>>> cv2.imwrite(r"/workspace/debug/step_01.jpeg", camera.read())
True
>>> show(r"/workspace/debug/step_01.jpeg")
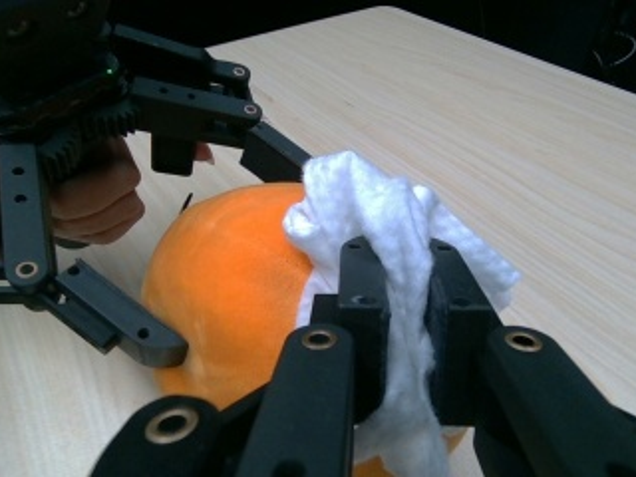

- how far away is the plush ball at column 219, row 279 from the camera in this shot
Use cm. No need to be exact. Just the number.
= 11
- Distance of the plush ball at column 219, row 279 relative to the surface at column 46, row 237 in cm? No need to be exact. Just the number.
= 6
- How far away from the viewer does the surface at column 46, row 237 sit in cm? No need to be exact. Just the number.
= 13
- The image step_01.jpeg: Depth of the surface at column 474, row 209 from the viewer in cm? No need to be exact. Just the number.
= 31
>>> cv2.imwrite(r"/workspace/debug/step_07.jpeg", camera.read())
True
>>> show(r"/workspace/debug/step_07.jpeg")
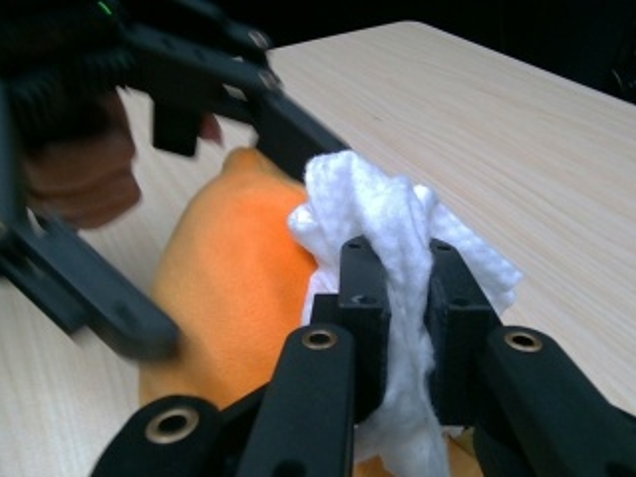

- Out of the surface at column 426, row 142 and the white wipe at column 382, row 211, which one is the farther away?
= surface at column 426, row 142
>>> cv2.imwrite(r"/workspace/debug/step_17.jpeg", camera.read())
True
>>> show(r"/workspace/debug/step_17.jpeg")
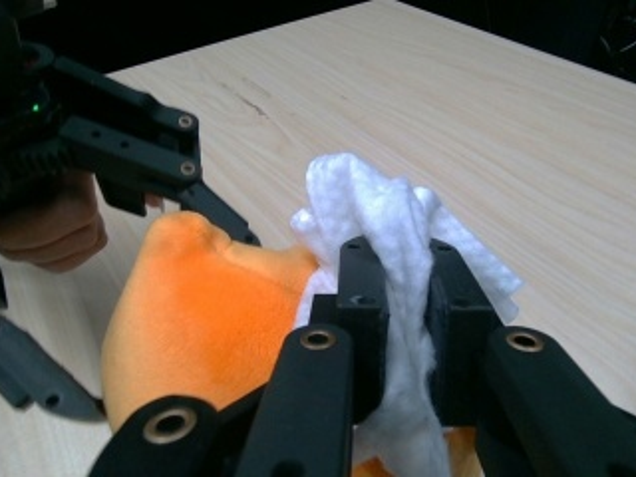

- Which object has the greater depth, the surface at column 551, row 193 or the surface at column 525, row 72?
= surface at column 525, row 72
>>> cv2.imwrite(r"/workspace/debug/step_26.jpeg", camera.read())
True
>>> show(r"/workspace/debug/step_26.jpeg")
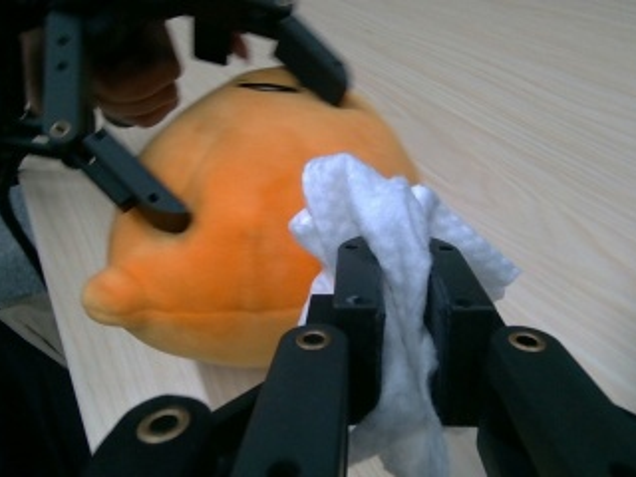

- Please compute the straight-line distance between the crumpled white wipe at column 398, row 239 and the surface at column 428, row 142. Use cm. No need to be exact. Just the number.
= 22
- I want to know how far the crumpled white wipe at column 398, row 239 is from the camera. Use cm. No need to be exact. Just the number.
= 9
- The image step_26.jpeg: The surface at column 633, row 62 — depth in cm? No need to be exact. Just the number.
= 34
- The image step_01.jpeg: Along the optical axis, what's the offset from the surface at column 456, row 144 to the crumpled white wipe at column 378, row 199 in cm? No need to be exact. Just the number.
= -26
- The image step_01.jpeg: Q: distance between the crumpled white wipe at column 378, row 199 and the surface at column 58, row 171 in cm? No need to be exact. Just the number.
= 11
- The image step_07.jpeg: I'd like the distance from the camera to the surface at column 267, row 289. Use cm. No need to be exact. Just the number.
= 10
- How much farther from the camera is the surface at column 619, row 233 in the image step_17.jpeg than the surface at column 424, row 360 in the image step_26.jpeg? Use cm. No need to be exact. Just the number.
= 20
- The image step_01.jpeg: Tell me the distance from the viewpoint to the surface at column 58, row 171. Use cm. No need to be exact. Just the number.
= 15
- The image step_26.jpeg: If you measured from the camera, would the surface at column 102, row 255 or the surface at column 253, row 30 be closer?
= surface at column 253, row 30
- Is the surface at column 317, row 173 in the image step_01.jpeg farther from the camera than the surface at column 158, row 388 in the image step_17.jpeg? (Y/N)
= Y
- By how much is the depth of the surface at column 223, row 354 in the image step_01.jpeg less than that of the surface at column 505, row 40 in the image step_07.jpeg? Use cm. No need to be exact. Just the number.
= 124
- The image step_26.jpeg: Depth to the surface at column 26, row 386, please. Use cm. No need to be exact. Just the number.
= 30
